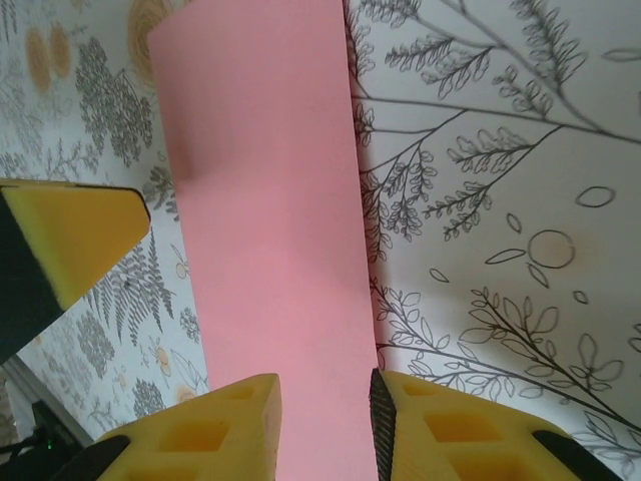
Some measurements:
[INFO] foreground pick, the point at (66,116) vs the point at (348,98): the point at (348,98)
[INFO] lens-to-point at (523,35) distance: 81mm
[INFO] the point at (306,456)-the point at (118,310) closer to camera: the point at (306,456)
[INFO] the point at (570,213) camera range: 82mm
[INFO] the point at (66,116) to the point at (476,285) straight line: 263mm
